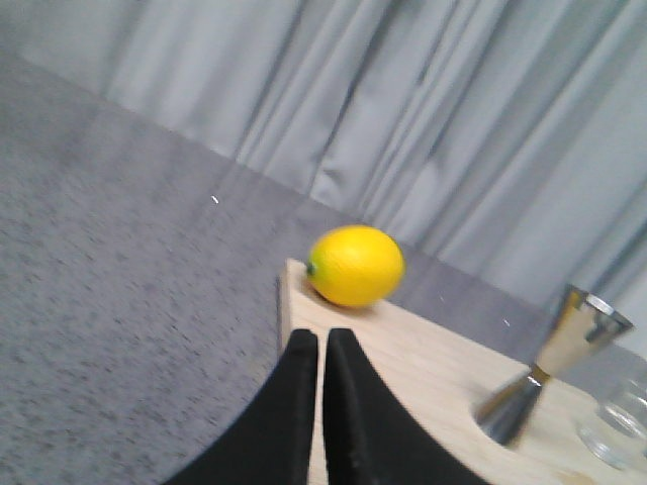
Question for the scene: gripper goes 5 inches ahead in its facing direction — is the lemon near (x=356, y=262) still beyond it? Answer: yes
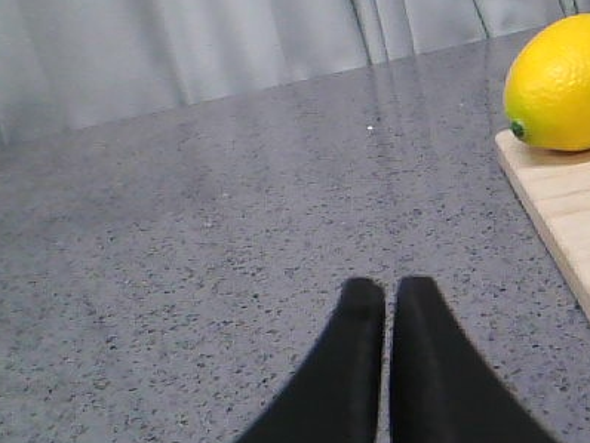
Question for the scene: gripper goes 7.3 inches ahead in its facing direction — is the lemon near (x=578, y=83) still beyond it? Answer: yes
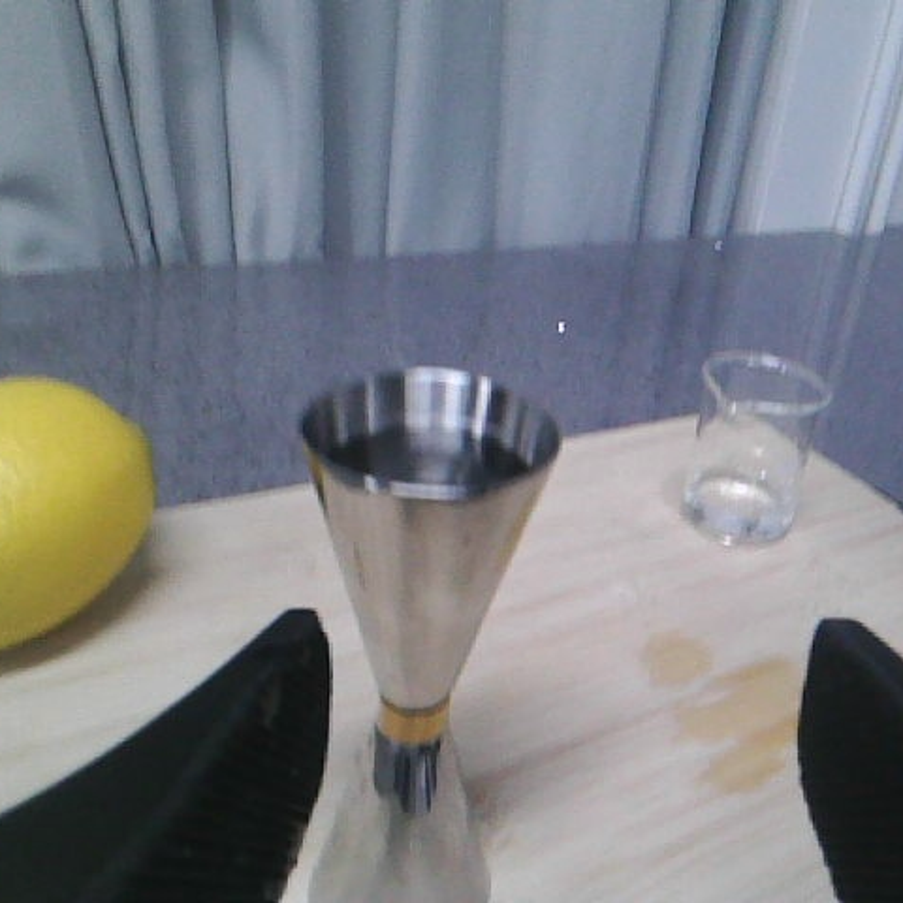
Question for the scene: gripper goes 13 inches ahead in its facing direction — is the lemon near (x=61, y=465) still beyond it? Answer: no
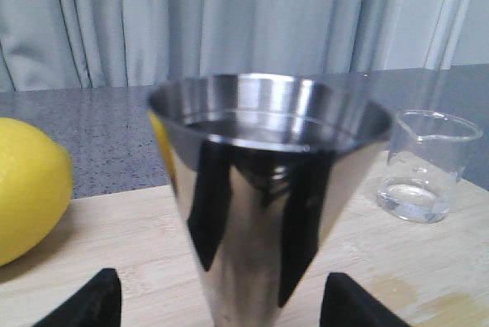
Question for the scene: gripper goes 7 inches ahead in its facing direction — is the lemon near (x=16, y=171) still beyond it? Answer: no
